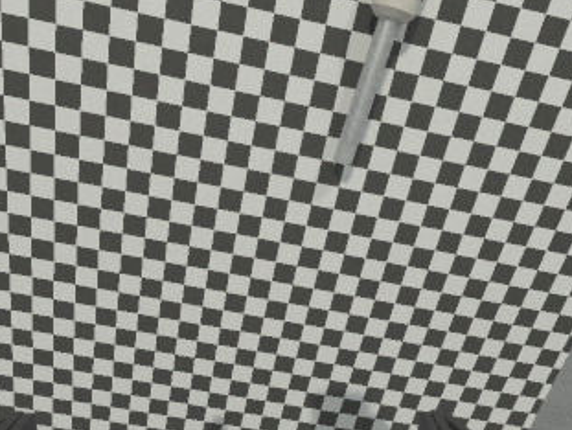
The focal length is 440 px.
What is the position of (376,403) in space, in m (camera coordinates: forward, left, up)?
(0.253, -0.054, -0.113)

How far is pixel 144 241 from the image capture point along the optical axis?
222 mm

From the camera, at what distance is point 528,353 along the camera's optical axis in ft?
0.795

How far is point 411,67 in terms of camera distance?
19.7cm

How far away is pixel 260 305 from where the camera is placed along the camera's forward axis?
233 millimetres

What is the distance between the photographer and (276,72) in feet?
0.649

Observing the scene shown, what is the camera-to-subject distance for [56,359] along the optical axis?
0.799 ft

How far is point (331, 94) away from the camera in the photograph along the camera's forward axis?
0.658 feet

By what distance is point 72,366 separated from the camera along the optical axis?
245 mm

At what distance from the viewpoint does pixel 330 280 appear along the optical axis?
0.228 m
